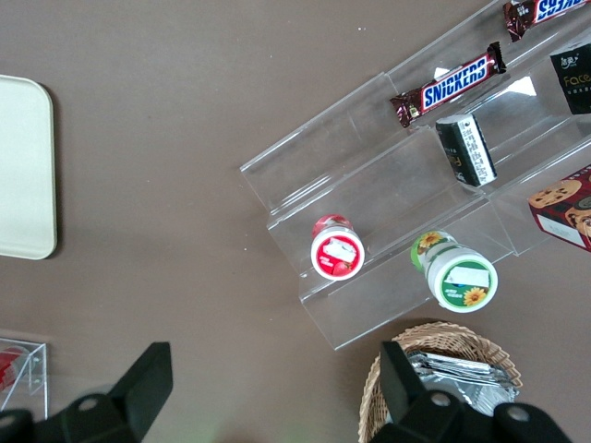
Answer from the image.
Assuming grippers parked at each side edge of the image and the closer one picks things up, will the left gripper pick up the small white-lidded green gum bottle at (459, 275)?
no

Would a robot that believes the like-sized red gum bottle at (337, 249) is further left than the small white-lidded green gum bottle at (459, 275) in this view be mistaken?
no

